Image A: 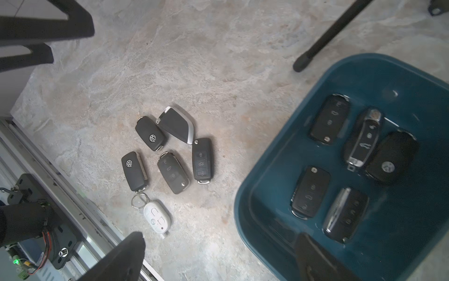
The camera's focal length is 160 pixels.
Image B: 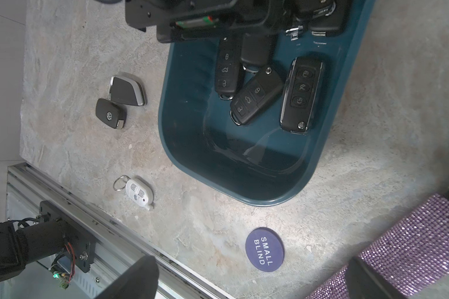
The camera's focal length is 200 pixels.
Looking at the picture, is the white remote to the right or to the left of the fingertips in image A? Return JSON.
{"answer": "left"}

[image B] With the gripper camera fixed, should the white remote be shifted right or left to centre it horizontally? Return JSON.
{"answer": "right"}

